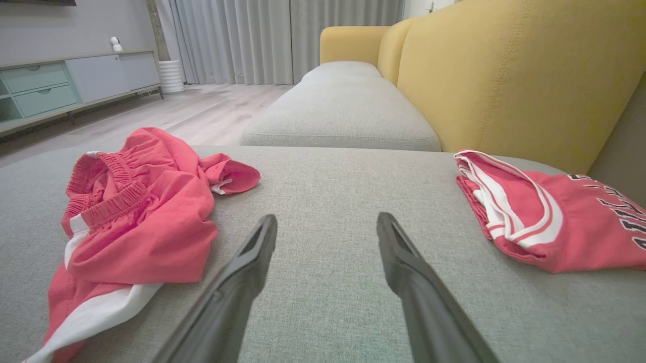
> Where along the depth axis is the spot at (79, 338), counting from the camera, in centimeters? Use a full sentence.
Seen from the camera, the spot at (79, 338) lies at a depth of 14.1 cm.
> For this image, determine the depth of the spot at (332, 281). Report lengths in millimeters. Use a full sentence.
The spot at (332, 281) sits 200 mm from the camera.
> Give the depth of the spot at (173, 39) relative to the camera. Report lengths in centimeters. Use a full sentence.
The camera sees the spot at (173, 39) at a depth of 329.8 cm.
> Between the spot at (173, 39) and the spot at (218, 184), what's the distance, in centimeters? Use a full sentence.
A straight line from the spot at (173, 39) to the spot at (218, 184) would be 420.1 cm long.
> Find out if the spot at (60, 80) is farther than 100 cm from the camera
Yes
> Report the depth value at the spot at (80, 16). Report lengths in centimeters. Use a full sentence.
The distance between the lens and the spot at (80, 16) is 207.3 cm.
